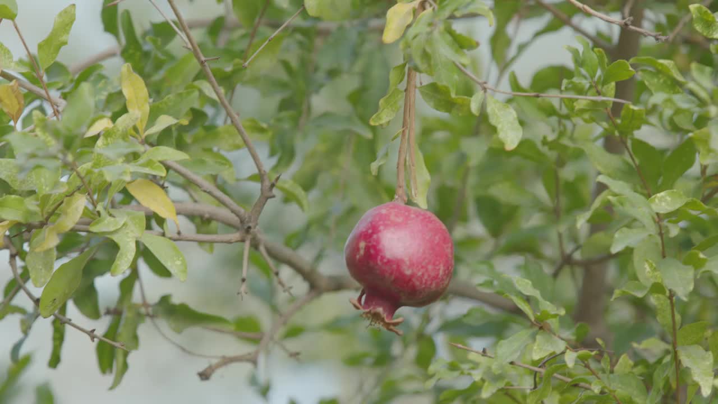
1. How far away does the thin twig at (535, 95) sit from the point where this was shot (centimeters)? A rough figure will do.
I'd estimate 85 cm.
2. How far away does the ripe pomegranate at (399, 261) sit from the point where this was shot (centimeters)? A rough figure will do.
I'd estimate 79 cm.
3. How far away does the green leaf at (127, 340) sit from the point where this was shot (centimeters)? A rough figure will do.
I'd estimate 103 cm.
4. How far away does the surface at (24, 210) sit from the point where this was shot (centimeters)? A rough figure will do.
I'd estimate 80 cm.
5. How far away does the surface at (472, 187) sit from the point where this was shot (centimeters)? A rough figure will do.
I'd estimate 129 cm.
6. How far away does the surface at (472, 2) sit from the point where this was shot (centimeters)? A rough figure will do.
I'd estimate 80 cm.
